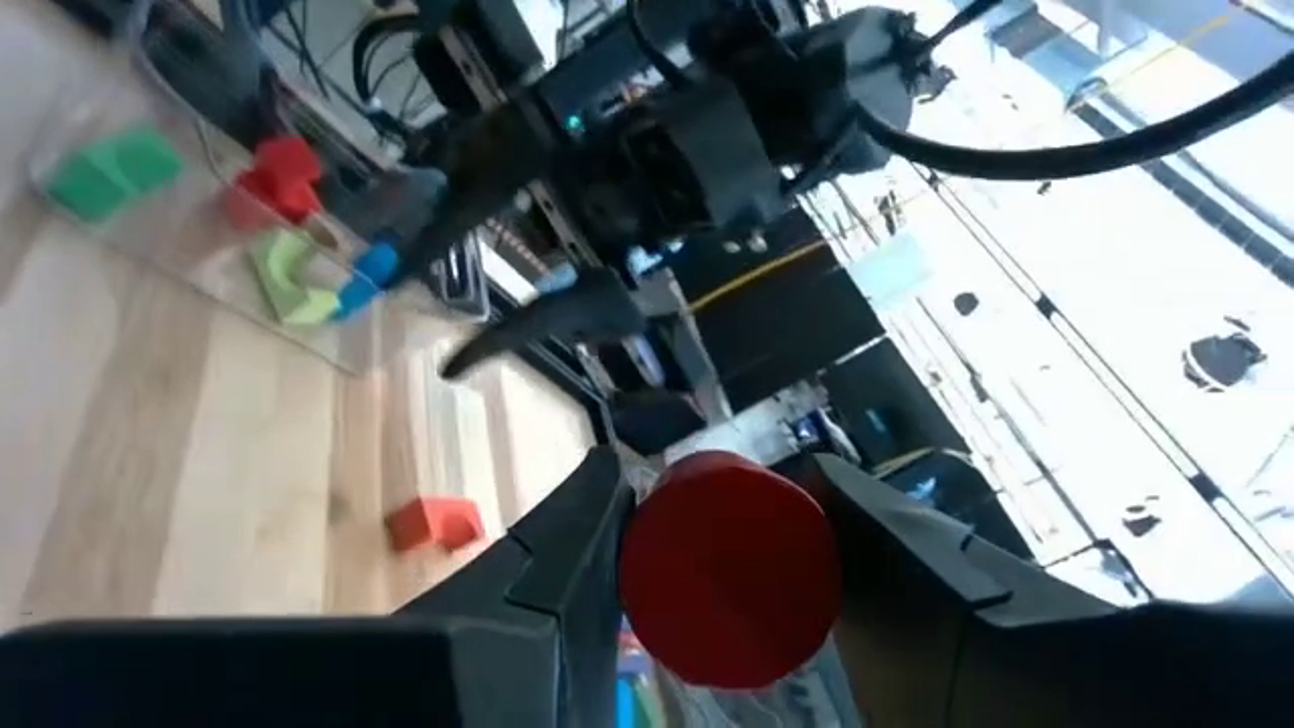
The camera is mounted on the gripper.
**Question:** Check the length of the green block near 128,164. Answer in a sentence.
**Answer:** It's 2.6 inches long.

